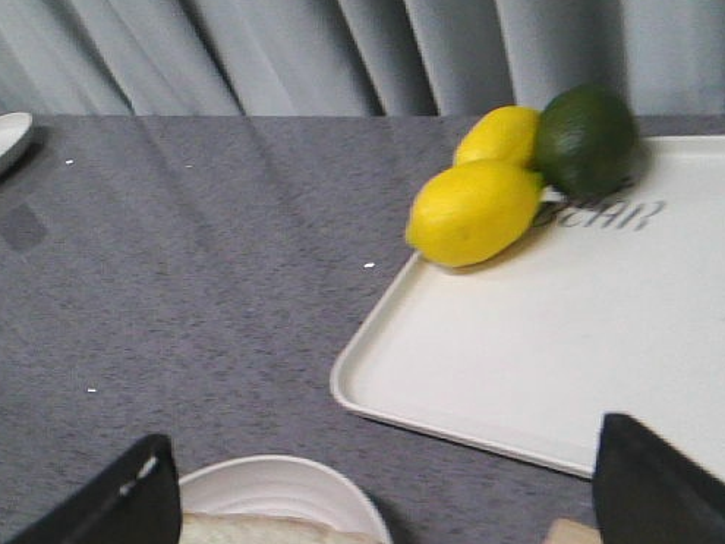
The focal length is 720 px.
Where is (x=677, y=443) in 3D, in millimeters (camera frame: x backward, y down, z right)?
(-332, 79, 146)

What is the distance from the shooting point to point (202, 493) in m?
0.387

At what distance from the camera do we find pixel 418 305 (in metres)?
0.467

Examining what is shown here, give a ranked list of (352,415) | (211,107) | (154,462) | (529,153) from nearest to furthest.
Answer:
(154,462)
(352,415)
(529,153)
(211,107)

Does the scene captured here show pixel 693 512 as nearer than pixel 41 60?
Yes

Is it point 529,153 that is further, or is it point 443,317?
point 529,153

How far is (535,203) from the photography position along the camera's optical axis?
461 millimetres

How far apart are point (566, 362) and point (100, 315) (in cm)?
38.4

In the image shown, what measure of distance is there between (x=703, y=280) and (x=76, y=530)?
38.9cm

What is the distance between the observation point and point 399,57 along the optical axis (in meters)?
0.671

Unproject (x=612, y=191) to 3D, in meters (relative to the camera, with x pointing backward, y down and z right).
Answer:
(-0.486, -0.054, 0.169)

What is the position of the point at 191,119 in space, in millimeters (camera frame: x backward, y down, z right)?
(-866, -181, -203)

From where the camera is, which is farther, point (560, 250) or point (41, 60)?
point (41, 60)

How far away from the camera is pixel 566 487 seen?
0.336 metres

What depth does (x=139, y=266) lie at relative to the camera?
63.5cm

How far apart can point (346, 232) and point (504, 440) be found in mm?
247

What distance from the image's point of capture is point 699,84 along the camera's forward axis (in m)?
0.505

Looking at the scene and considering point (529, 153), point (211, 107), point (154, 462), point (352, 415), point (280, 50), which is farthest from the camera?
point (211, 107)

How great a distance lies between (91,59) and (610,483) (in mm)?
986

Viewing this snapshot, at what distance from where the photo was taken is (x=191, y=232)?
25.57 inches

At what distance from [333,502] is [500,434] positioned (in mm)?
90

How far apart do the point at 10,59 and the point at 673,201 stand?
3.193 ft

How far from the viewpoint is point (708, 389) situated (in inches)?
13.71
